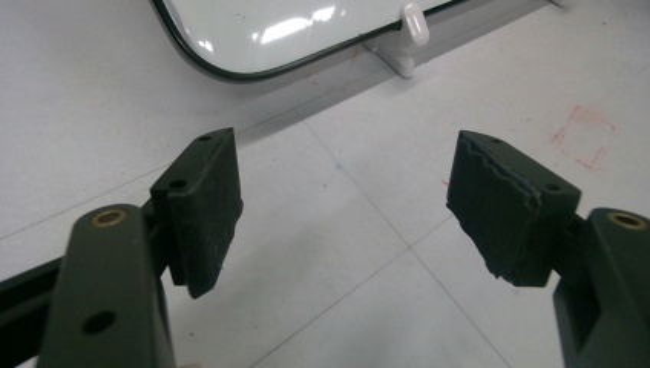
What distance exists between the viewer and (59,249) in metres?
0.125

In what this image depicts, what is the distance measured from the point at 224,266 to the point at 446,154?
120 millimetres

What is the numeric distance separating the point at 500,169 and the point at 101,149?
161mm

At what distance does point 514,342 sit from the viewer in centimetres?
12.6

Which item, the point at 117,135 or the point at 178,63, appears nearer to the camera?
the point at 117,135

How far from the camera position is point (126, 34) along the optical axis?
0.628 feet

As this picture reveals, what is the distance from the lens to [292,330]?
4.72 inches

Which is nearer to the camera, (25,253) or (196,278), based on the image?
(196,278)

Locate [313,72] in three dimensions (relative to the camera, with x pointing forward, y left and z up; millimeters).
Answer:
(190, 6, 63)

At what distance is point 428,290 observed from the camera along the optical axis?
13.3cm

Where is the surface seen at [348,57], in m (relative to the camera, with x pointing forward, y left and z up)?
(0.200, -0.015, 0.076)

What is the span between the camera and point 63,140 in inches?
5.94

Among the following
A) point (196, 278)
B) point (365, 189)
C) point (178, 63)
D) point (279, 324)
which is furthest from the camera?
point (178, 63)

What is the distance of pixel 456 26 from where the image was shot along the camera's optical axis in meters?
0.229

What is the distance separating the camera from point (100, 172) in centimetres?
14.4

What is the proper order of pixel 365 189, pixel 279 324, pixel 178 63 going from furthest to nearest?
pixel 178 63 > pixel 365 189 > pixel 279 324

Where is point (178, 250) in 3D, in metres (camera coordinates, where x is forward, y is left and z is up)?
(0.078, 0.034, -0.016)

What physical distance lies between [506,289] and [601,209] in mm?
76

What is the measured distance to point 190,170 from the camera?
0.267 feet

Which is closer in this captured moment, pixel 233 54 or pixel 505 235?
pixel 505 235

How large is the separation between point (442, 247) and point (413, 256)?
1.4 centimetres
